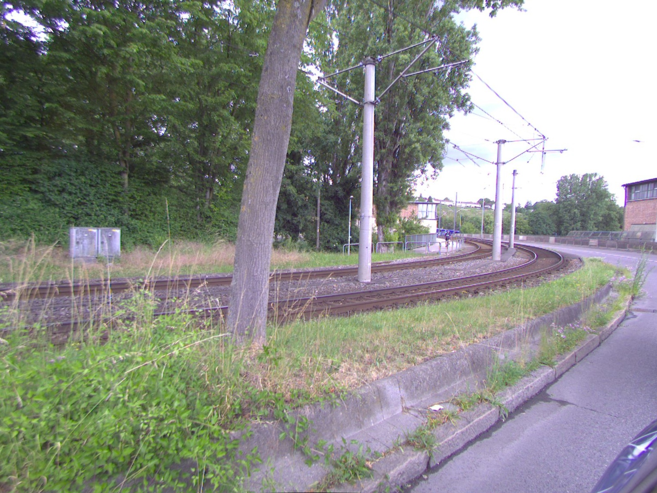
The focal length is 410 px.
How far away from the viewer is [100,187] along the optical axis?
15.4 m

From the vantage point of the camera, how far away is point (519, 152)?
2255 centimetres

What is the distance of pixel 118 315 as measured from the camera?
7001 millimetres

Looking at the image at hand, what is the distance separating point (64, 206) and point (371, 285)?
11530mm

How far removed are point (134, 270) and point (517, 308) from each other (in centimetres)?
1098

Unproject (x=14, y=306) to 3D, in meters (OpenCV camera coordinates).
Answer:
(-5.54, 1.01, 7.00)

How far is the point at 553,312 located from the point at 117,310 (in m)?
7.21

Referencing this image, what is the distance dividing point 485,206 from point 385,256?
45513mm

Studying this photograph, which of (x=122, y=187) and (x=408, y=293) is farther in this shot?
(x=122, y=187)

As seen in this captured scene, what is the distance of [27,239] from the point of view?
1395cm

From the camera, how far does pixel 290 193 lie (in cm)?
2648

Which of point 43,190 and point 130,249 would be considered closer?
point 43,190

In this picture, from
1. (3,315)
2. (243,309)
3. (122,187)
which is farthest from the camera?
(122,187)

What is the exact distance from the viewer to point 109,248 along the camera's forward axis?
14.0m

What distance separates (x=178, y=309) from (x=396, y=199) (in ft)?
75.1

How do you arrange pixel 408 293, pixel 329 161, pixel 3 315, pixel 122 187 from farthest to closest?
pixel 329 161
pixel 122 187
pixel 408 293
pixel 3 315

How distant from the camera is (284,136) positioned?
11.8ft

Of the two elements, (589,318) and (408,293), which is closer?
(589,318)

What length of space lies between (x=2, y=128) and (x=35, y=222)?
310 centimetres

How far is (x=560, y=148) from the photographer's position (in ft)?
70.6

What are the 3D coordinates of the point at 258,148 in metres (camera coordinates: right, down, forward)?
(-0.62, -0.83, 3.54)

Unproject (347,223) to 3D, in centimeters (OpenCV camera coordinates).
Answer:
(144, -175, 3176)

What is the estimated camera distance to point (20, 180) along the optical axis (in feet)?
46.0
